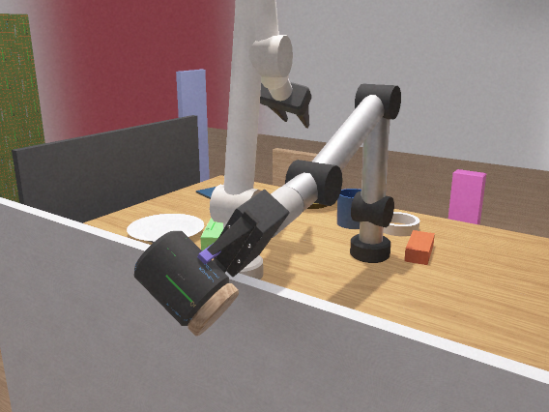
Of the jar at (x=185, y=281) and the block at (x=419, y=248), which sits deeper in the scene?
The block
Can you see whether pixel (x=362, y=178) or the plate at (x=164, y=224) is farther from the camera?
The plate at (x=164, y=224)
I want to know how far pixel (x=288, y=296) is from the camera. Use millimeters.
About 622 mm
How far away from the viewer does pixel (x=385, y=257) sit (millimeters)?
About 1021 mm
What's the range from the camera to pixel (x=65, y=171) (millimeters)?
About 1271 mm
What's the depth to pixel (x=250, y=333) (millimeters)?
About 670 mm
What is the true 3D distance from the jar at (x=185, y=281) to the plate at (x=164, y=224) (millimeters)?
About 686 mm
